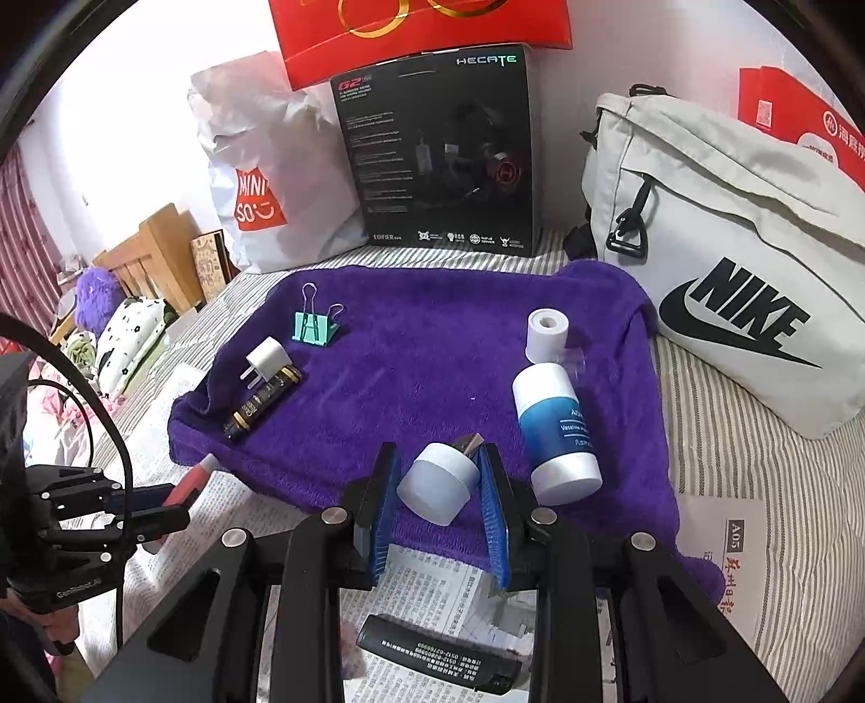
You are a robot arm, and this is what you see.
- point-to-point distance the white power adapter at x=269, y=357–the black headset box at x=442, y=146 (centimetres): 26.1
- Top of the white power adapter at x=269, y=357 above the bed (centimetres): 3.2
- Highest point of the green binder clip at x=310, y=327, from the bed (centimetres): 2.6
